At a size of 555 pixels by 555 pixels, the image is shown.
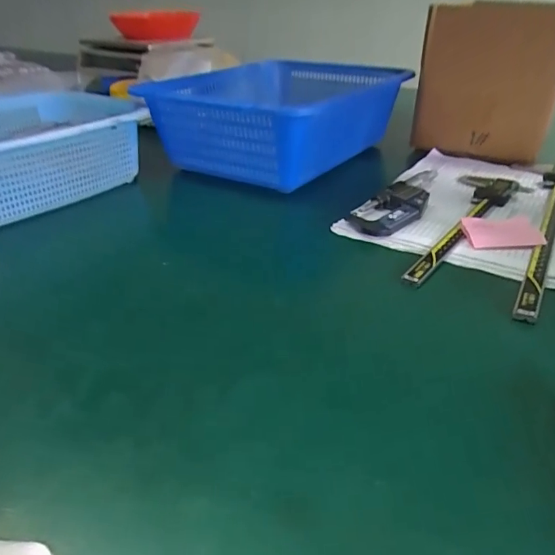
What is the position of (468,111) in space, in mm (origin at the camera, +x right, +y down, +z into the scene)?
(240, -208, 599)

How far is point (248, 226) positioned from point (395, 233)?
172 millimetres

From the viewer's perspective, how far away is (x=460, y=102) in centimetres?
58.6

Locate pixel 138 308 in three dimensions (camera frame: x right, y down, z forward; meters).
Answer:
(-0.167, 0.037, 0.571)

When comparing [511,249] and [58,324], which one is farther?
[58,324]

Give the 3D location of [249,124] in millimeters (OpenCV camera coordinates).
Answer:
(-30, -162, 505)

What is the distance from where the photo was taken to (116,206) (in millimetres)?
574

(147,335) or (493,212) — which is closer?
(493,212)

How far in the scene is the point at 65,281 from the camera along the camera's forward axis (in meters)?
0.539

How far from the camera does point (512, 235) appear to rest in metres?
0.444

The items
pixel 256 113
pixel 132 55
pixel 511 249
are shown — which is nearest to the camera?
pixel 511 249

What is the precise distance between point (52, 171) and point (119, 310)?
17.7cm

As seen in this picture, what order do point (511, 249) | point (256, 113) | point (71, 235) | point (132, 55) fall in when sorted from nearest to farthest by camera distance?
1. point (511, 249)
2. point (256, 113)
3. point (71, 235)
4. point (132, 55)

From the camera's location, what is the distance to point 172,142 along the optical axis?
573mm

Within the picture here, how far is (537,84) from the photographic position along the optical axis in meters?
0.578

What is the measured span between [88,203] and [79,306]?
12.1cm

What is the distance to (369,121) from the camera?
1.983 feet

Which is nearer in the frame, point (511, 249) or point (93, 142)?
point (511, 249)

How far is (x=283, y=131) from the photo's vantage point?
1.654 feet

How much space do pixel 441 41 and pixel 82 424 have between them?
2.038ft

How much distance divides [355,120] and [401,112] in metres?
0.348

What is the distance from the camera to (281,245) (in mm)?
531

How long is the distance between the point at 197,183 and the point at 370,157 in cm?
25.8
